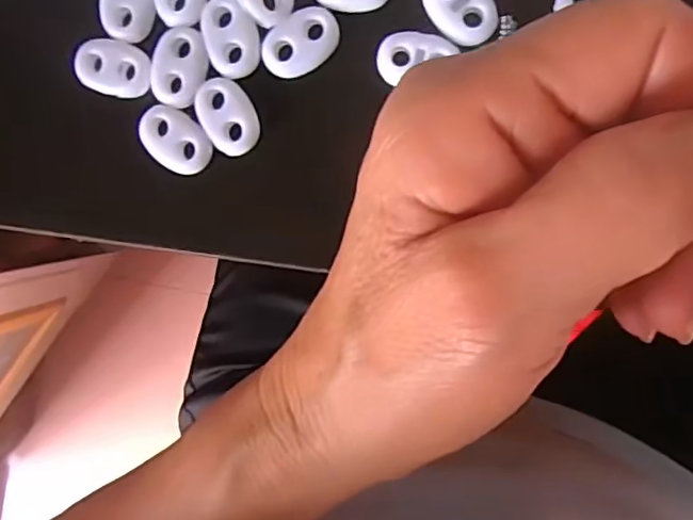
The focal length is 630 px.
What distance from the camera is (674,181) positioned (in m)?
0.093

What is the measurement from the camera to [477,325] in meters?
0.100

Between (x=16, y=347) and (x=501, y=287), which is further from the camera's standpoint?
(x=16, y=347)

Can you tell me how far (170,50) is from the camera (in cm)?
18.0

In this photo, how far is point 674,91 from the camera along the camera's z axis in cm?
11.1

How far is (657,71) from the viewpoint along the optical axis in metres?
0.110

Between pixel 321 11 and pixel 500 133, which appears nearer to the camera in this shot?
pixel 500 133

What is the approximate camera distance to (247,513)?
147 millimetres

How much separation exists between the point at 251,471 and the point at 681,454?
0.352m

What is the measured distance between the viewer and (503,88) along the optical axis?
0.107 metres

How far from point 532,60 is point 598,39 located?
0.46 inches

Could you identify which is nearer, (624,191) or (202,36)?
(624,191)

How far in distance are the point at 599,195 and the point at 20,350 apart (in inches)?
34.80

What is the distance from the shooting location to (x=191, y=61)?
181 mm

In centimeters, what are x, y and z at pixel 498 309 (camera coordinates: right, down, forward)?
(2.4, 0.8, 9.8)

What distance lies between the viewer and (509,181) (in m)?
0.110

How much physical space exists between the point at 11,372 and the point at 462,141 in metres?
0.911

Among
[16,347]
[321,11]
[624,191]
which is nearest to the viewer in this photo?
[624,191]

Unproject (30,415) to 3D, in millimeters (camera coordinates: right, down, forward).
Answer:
(-519, 255, 1036)

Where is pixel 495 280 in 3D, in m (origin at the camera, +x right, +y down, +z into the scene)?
(0.023, 0.003, 0.098)

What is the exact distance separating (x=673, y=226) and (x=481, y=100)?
37mm

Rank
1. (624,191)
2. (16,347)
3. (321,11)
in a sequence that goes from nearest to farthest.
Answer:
(624,191), (321,11), (16,347)
